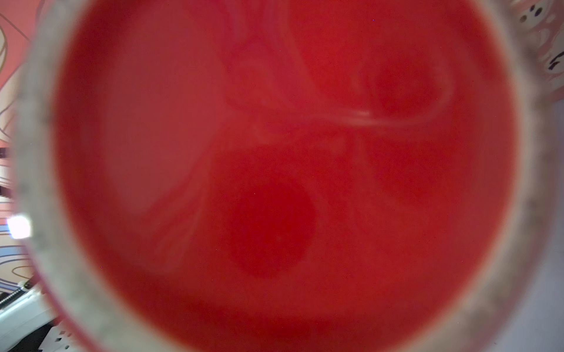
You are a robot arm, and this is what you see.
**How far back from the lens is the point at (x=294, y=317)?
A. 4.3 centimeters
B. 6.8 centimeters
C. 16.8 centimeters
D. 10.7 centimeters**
B

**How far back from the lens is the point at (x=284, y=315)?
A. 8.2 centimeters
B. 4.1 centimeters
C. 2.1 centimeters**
A

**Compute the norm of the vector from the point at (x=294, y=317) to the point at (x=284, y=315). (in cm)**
1.7 centimeters

